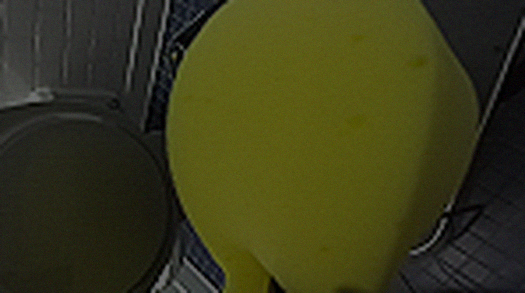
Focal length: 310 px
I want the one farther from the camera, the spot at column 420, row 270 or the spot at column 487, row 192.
the spot at column 420, row 270
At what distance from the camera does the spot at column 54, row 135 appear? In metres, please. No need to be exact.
0.16 m
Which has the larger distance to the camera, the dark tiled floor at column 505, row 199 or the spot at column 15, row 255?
the dark tiled floor at column 505, row 199
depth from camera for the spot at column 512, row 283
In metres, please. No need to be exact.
0.70 m
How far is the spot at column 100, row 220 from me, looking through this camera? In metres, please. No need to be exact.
0.17 m
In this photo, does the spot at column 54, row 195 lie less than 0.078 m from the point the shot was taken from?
no
